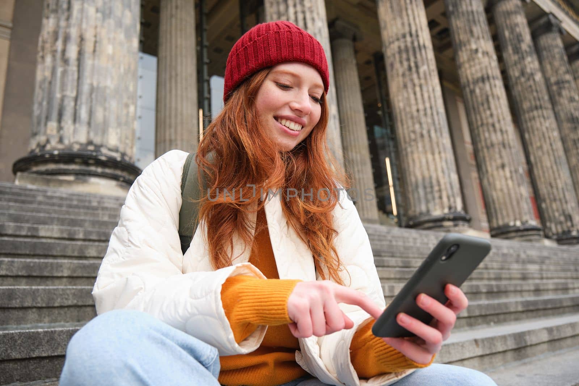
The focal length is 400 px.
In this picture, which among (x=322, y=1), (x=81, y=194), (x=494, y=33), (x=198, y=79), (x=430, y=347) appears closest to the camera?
(x=430, y=347)

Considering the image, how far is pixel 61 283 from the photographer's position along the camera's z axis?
7.96 feet

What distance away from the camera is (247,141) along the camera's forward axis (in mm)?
1341

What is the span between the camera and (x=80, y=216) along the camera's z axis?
3.74m

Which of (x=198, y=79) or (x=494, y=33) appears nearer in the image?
(x=198, y=79)

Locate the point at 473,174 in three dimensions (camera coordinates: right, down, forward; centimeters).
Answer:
(915, -90, 1970)

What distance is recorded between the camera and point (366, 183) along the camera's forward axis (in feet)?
48.4

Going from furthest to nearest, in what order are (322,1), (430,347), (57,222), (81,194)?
(322,1) > (81,194) > (57,222) > (430,347)

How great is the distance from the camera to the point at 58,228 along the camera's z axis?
2.98 meters

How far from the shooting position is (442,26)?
17.9 meters

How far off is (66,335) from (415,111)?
30.4 ft

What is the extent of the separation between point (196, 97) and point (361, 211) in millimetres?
6613

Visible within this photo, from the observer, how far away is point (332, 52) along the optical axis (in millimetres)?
16078

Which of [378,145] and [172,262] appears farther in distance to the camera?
[378,145]

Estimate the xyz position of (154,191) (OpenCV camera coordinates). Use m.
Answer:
(-0.40, 0.00, 1.19)

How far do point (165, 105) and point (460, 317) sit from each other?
9.08 meters

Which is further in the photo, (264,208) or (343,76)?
(343,76)

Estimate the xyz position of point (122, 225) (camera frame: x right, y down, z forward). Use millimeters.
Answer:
(-467, 91, 1106)

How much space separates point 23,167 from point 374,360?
5.22 m

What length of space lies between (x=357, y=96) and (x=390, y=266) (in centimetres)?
1189

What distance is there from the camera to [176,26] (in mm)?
10914

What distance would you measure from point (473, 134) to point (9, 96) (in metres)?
13.0

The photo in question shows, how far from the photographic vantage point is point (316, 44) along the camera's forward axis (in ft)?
4.89
